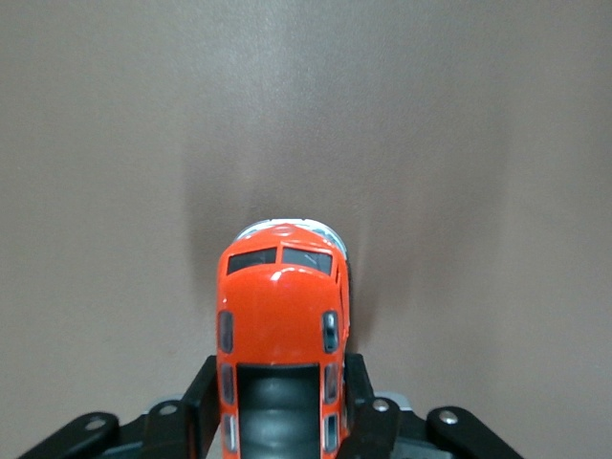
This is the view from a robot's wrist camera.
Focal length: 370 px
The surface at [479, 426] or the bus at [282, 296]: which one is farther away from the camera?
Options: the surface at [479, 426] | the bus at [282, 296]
the bus at [282, 296]
